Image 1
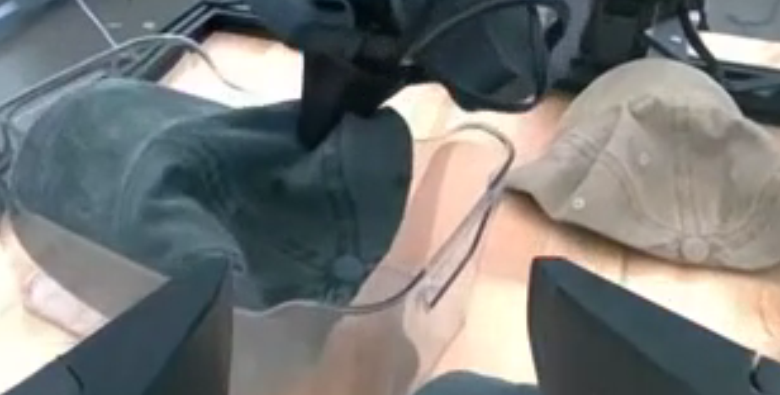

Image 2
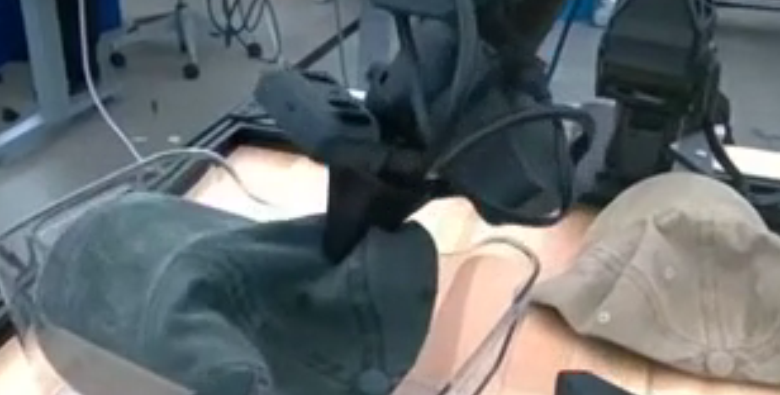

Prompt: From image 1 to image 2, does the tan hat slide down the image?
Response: Yes.

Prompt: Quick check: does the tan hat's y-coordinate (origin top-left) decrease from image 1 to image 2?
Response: No.

